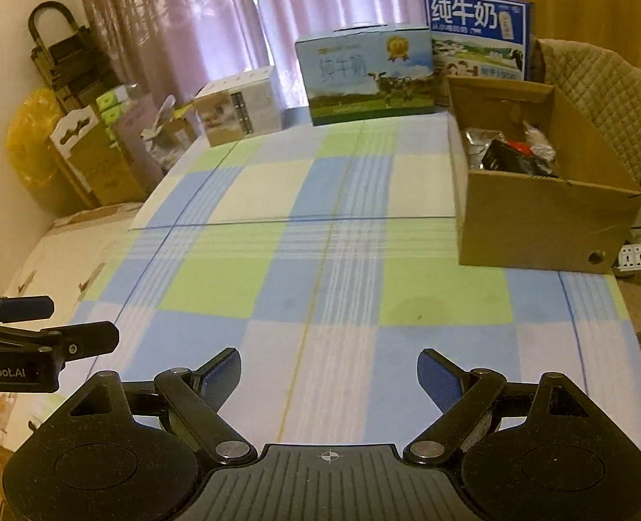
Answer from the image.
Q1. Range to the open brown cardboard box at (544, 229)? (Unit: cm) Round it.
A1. 29 centimetres.

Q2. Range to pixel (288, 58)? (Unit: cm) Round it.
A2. 143 centimetres.

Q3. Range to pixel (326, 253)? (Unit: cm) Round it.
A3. 43 centimetres.

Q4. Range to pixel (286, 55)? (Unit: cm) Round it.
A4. 141 centimetres.

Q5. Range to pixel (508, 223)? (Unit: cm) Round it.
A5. 31 centimetres.

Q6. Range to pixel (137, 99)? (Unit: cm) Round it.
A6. 126 centimetres.

